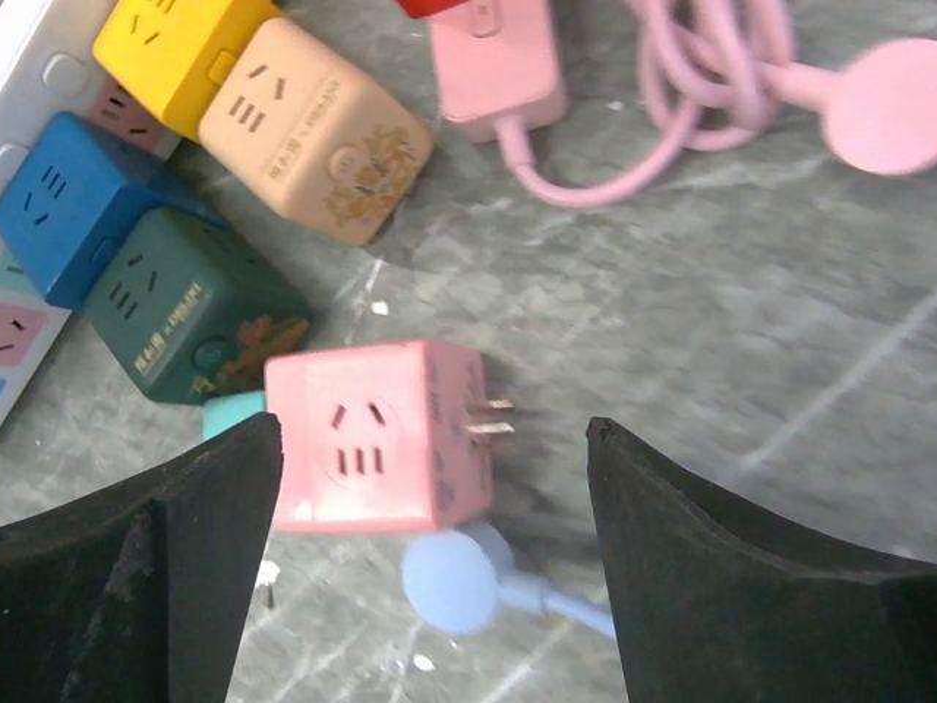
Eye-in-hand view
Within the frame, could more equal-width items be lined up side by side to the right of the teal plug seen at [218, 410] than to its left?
yes
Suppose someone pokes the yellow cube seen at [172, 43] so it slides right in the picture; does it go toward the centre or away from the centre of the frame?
toward the centre
